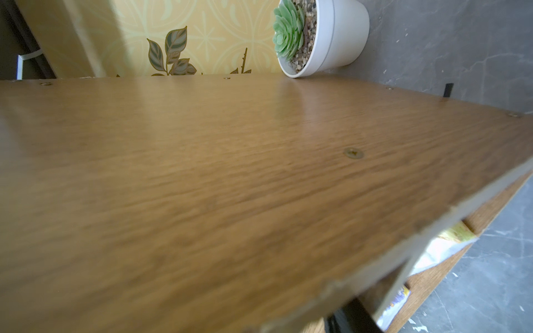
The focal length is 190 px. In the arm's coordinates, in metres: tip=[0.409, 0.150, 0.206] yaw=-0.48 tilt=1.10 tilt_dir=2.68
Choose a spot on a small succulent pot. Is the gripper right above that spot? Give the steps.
Small succulent pot: at (321, 29)
Where the gripper would land: (467, 177)
Error right in the image ≈ -0.127 m
Error up in the image ≈ 0.116 m
Image right, in the arm's axes = (cos(yaw), sin(yaw)) = (cos(-0.48), sin(-0.48)) = (0.887, -0.462)
Image up, in the arm's axes = (-sin(yaw), cos(yaw)) = (0.462, 0.887)
Move = error right · image right + error up · image up = -0.127 · (0.887, -0.462) + 0.116 · (0.462, 0.887) = (-0.059, 0.162) m
Target = tip + move = (0.409, 0.150) + (-0.059, 0.162) = (0.350, 0.312) m
Length of the move = √((-0.059)² + 0.162²) = 0.172 m
Lined up (within 0.02 m)? 0.172 ≥ 0.02, so no
